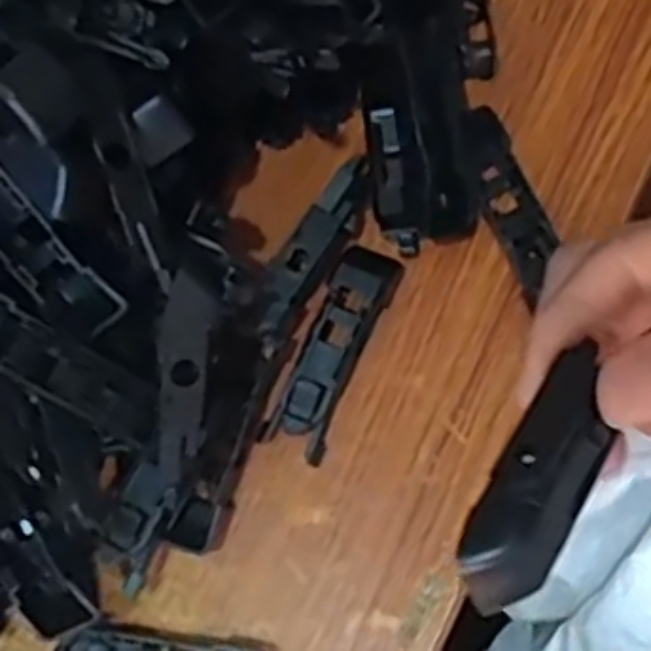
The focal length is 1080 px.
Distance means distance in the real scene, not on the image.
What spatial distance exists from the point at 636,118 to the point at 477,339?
9.1cm

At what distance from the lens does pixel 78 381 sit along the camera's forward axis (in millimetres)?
300

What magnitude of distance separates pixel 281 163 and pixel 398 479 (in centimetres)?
11.2

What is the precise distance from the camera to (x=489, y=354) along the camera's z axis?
33.3cm

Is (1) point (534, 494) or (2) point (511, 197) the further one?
(2) point (511, 197)

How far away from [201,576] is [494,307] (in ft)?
0.396

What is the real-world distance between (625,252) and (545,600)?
285 millimetres

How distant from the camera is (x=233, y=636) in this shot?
12.50 inches

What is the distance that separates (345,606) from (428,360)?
0.078 m

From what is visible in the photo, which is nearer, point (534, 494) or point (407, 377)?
point (534, 494)

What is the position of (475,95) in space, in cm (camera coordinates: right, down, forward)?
(5.1, -7.7, 36.1)

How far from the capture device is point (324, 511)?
327 millimetres

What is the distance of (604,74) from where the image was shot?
354 millimetres

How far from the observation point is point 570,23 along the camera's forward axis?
0.363 metres

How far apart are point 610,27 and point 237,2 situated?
0.133 metres

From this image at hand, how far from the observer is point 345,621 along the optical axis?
12.46 inches

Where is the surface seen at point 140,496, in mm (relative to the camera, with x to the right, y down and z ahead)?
(-51, 48, 311)

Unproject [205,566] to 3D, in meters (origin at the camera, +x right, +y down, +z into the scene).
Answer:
(-0.035, 0.072, 0.327)

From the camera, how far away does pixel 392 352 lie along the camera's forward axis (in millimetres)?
338

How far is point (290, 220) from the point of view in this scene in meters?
0.357
